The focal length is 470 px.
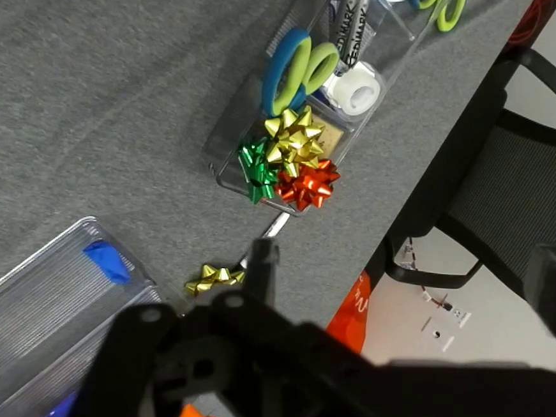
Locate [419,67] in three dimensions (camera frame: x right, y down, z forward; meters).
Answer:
(0.177, -0.177, 0.574)

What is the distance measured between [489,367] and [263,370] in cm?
4.6

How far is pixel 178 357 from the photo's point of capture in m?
0.11

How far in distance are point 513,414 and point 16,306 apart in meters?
0.46

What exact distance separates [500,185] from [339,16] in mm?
988

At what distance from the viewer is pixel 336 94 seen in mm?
448

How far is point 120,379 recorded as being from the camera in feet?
0.29

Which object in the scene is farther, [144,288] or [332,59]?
[144,288]

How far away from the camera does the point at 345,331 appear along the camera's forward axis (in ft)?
4.39

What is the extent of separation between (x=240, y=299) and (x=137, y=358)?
0.03m

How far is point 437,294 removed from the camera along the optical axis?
6.336 ft

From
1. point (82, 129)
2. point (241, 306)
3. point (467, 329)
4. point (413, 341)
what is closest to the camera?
point (241, 306)

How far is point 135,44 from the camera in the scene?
0.38m

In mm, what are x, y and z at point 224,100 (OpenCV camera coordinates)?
(-50, -103, 454)

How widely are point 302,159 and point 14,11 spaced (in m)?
0.24

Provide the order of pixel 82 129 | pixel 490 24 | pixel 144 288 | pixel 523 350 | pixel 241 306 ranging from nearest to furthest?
pixel 241 306
pixel 82 129
pixel 144 288
pixel 490 24
pixel 523 350

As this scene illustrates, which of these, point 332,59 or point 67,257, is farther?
point 67,257

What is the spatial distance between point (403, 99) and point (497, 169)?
78.6 centimetres

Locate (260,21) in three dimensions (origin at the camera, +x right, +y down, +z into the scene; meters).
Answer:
(-0.016, -0.170, 0.429)

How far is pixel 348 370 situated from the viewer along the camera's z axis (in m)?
0.08

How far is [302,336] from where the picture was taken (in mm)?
94

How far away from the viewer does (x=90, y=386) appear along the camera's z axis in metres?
0.09

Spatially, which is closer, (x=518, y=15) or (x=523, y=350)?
(x=518, y=15)
